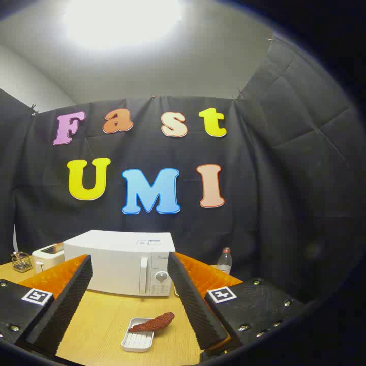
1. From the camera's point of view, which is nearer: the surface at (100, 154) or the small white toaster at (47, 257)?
the small white toaster at (47, 257)
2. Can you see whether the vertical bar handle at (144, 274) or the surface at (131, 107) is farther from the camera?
The surface at (131, 107) lies farther out.
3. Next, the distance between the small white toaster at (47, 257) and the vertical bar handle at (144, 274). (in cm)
Estimated: 38.7 cm.
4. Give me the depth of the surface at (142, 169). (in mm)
990 mm or so.
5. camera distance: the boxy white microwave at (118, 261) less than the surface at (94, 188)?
Yes.
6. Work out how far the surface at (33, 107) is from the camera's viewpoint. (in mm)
It's roughly 931 mm from the lens.
